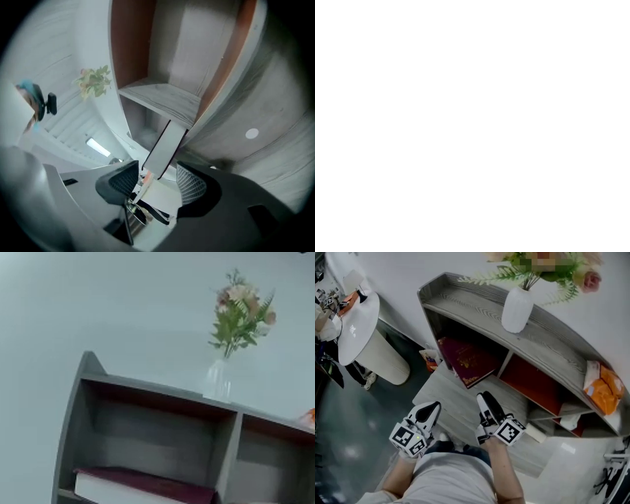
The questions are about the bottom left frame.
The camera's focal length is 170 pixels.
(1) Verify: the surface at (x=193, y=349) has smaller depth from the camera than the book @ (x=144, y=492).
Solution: Nope.
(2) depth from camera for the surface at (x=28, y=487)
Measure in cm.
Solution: Around 37.1 cm.
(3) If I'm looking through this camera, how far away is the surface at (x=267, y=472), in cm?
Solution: Around 36.9 cm.
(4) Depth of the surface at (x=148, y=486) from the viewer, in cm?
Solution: Around 23.4 cm.
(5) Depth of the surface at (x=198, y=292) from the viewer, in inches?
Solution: Around 24.5 in.
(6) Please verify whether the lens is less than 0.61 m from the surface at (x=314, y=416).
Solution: Yep.
